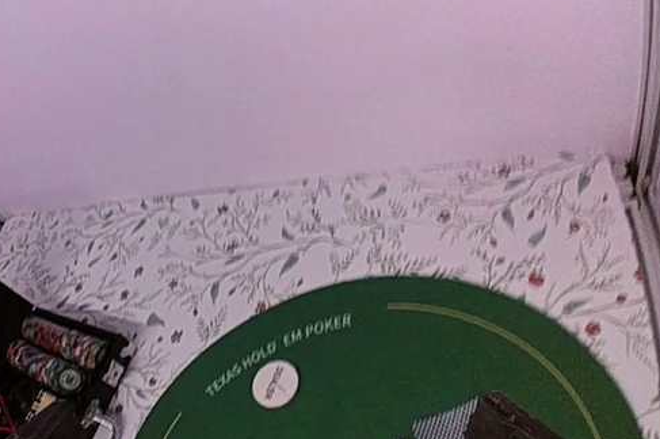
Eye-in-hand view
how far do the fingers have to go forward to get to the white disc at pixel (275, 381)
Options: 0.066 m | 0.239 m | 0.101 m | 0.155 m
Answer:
0.239 m
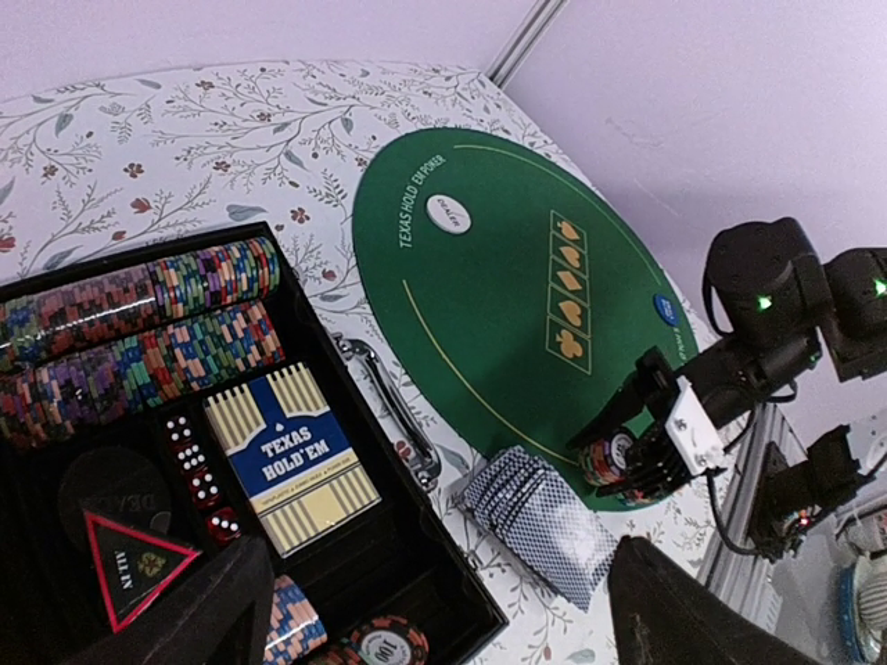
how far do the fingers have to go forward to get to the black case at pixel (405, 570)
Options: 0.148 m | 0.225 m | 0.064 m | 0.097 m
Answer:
0.097 m
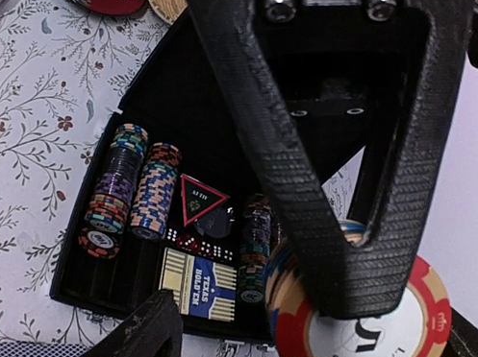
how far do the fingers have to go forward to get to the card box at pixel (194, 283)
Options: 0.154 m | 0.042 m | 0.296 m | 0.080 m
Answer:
0.154 m
